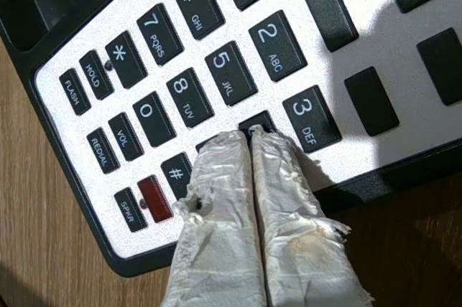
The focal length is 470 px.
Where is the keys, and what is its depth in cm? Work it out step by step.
Pixel: (220, 67)
Opposite edges: (219, 49), (242, 99)
Apparent span = √((242 - 219)² + (99 - 49)²) = 55 px
Actual span ≈ 1.6 cm
Depth = focal length × actual span / apparent span = 470 × 1.6 / 55 = 13.7 cm
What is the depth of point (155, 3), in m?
0.137
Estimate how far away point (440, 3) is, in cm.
10.3
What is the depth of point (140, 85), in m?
0.147
